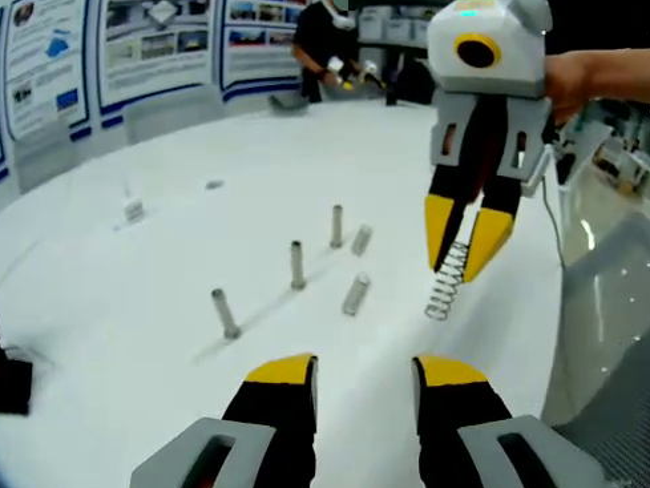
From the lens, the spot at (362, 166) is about 60 cm away.
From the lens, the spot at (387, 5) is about 217 cm away.
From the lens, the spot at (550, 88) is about 12 cm away.
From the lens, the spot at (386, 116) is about 115 cm away.
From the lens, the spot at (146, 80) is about 145 cm away.
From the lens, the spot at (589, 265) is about 27 cm away.
